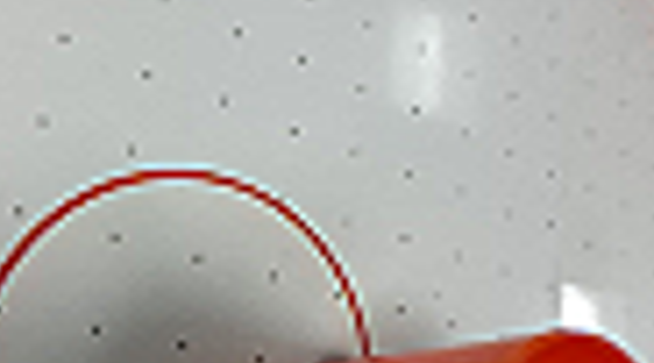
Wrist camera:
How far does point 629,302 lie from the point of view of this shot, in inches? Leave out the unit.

11.8

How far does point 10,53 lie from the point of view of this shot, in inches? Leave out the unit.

6.6

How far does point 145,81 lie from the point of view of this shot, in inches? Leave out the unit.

7.4

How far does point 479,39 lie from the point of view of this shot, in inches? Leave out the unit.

11.0

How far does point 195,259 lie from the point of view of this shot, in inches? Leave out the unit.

7.3

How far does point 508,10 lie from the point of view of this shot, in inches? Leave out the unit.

11.6

